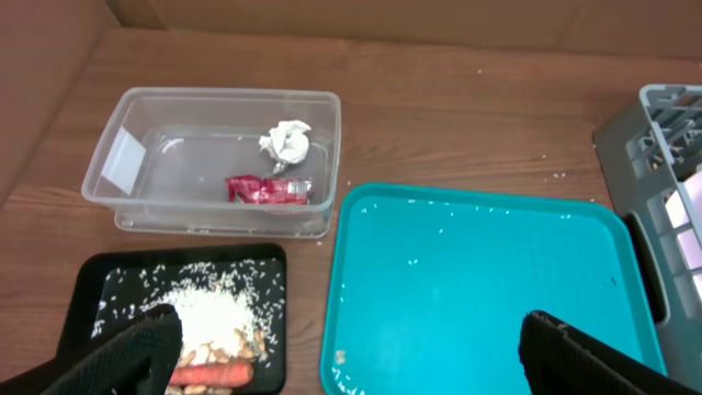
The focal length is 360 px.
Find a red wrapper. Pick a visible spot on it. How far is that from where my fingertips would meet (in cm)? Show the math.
Where the fingertips would meet: at (348, 324), depth ≈ 9.5 cm
Red wrapper: at (252, 190), depth ≈ 50.6 cm
Ahead = object depth − fingertip depth = 50.6 − 9.5 = 41.1 cm
Right of the fingertips ≈ -14.0 cm
Down from the fingertips ≈ -4.5 cm
Total distance = √(ahead² + right² + down²) = √(41.1² + (-14.0)² + (-4.5)²) = 43.7 cm
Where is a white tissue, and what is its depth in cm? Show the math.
Pixel: (286, 146)
Edges: (279, 125), (298, 163)
Span in pixels = √((298 − 279)² + (163 − 125)²) = 42 px
Real span ≈ 6.3 cm
Distance = focal length × real span ÷ span in pixels = 360 × 6.3 ÷ 42 = 54.0 cm
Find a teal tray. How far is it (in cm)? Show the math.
Pixel: (456, 259)
Edges: (329, 289), (643, 289)
Span in pixels = 643 − 329 = 314 px
Real span ≈ 41.5 cm
Distance = focal length × real span ÷ span in pixels = 360 × 41.5 ÷ 314 = 47.6 cm
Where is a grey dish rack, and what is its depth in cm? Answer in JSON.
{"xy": [647, 140], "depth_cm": 49.4}
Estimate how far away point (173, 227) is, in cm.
51.3
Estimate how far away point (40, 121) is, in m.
0.594
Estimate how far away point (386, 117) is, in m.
0.616
